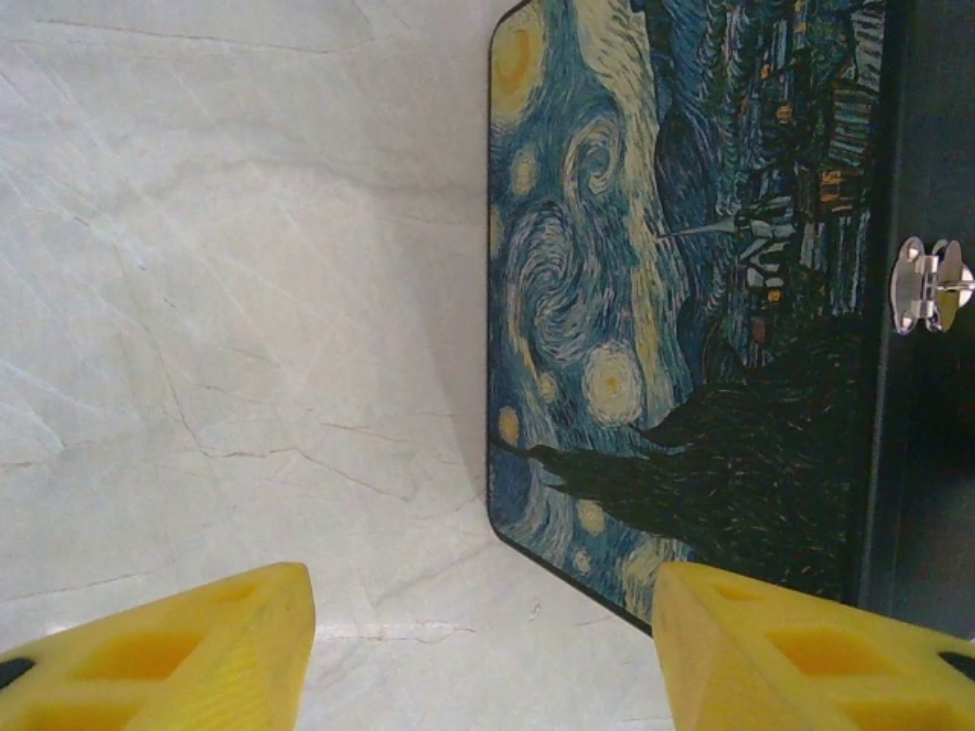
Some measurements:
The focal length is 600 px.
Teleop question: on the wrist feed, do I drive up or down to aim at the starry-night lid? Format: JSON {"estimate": "up"}
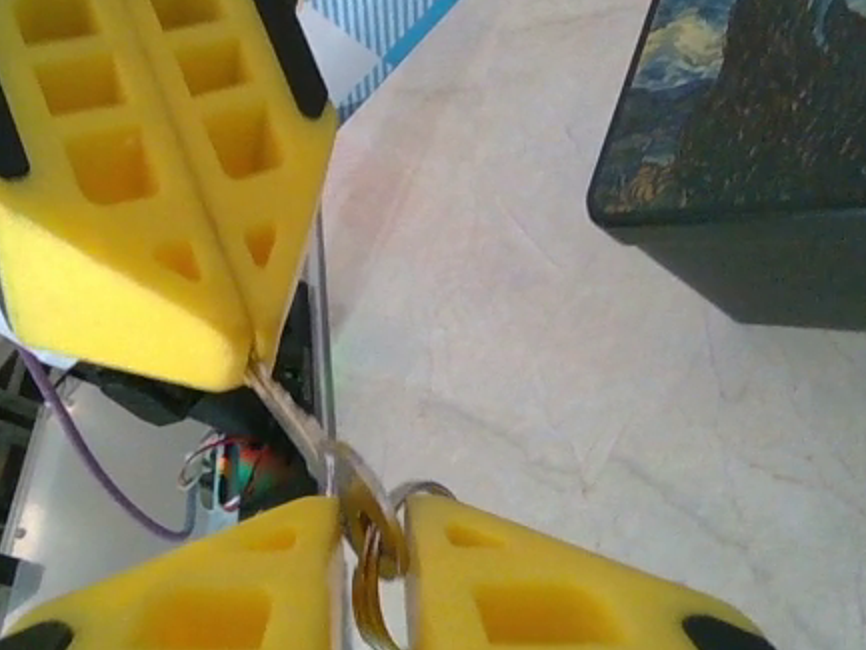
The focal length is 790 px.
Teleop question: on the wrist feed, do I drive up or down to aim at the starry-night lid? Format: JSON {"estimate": "up"}
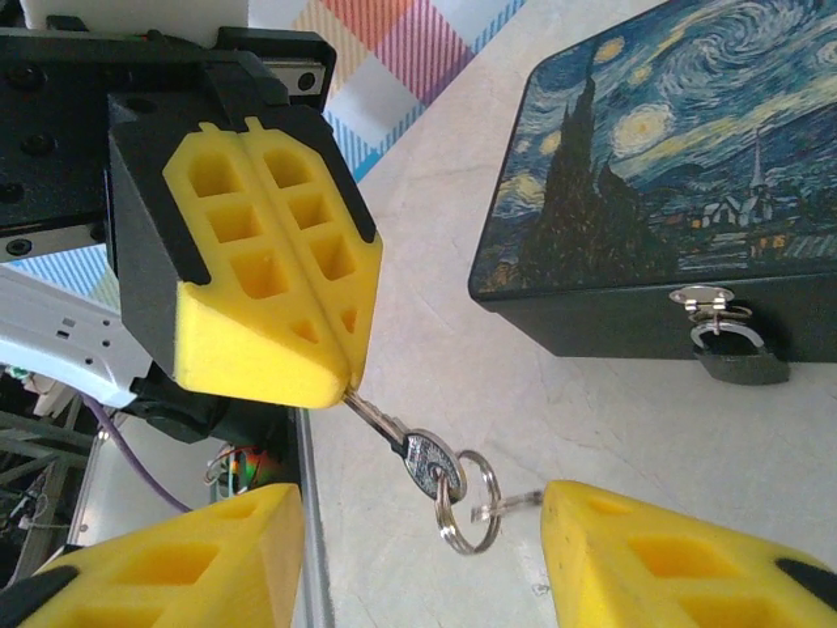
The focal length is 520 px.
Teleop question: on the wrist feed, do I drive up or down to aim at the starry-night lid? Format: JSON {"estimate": "up"}
